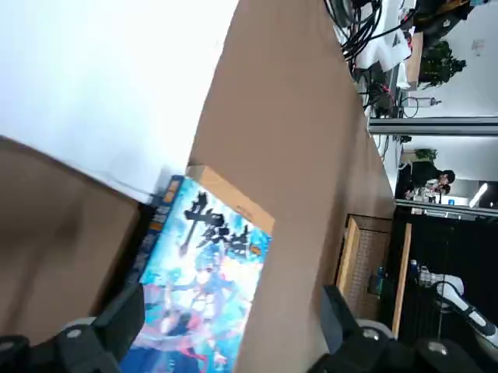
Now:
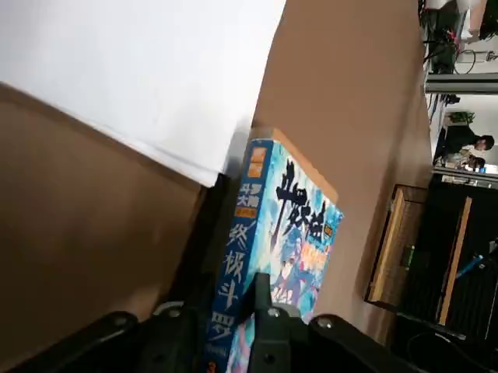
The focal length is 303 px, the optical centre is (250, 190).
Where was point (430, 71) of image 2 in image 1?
[372, 116]
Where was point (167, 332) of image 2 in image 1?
on the gripper
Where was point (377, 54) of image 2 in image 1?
[309, 105]
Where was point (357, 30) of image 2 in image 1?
[285, 90]
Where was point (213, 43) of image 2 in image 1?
[155, 110]
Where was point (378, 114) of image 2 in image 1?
[317, 153]
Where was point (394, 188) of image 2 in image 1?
[347, 217]
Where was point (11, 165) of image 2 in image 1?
[17, 188]
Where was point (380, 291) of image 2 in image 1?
hidden
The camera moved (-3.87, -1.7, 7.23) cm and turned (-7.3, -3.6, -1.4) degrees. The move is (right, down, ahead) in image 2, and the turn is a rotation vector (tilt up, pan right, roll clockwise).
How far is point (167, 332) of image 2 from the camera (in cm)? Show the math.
In image 1: it moves with the camera, so can't triangulate
Estimated depth ≈ 9.5 cm
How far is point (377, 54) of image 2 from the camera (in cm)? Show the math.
In image 1: (309, 105)
Lens distortion: small
Corrected for the turn = (309, 105) rotated by (7.3, 3.6, 1.4) degrees = (335, 62)
Parallax in x = 335 − 377 = -42 px
Pixels from centre = 335 − 250 = 85 px
Depth = (focal length × move right − pixels from centre × move ahead) / parallax = (303 × (-3.87) − 85 × 7.23) / (-42) = (-1172.61 − 614.55) / (-42) = -1787.16 / (-42) = 42.6 cm
